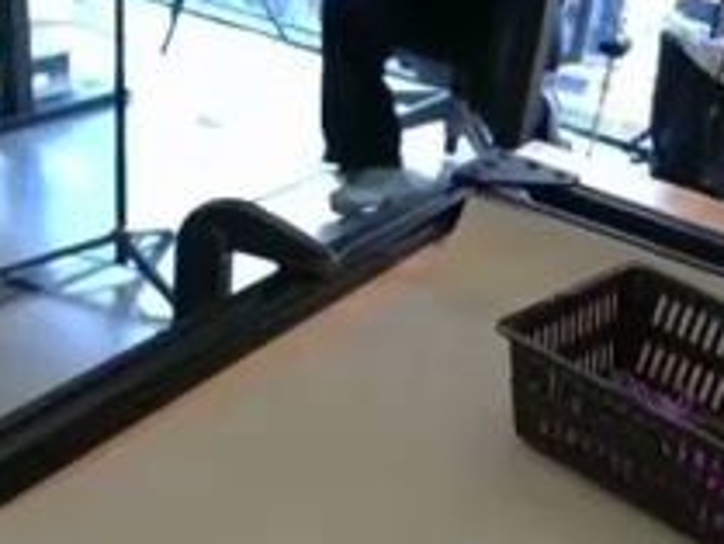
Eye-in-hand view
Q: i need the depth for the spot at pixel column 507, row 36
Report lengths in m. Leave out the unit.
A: 2.19
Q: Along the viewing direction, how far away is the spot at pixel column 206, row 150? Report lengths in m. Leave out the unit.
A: 2.94
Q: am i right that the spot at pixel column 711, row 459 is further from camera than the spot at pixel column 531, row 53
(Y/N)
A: N
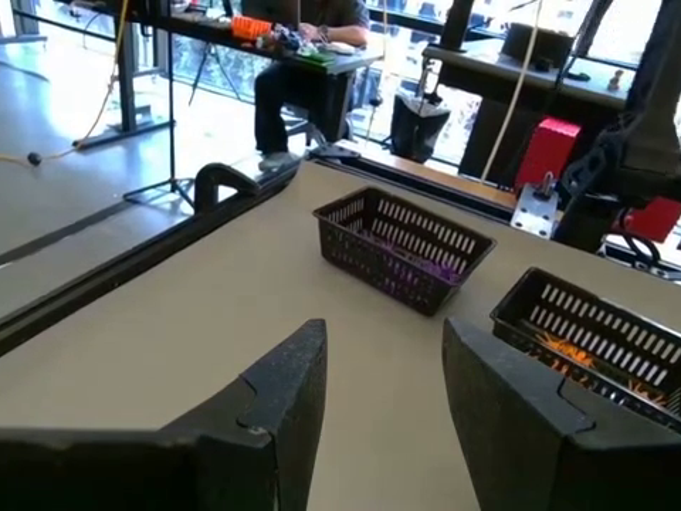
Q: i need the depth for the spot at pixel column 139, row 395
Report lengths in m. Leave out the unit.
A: 0.30
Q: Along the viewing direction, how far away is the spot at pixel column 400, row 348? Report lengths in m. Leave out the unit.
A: 0.39
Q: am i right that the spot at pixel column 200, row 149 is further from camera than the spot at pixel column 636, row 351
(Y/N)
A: Y
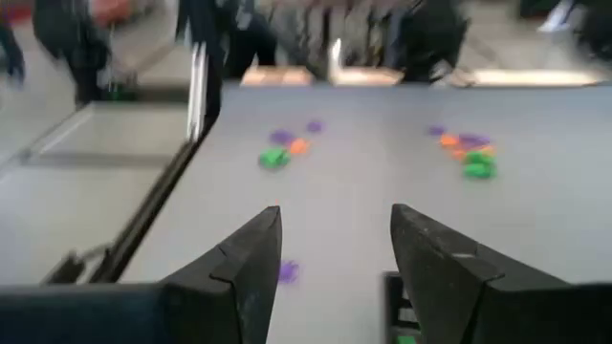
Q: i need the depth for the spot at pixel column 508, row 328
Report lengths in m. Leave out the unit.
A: 0.05
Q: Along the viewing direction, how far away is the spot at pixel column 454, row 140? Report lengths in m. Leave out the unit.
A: 0.46
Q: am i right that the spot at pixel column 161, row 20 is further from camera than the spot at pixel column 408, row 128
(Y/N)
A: Y
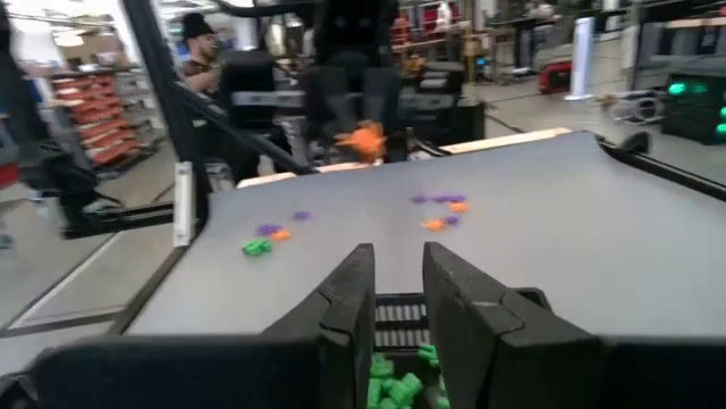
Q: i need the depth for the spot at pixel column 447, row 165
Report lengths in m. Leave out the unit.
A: 0.72
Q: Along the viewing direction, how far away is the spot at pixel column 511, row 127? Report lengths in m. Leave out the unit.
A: 3.57
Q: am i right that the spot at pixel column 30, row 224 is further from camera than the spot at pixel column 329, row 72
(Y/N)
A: Y
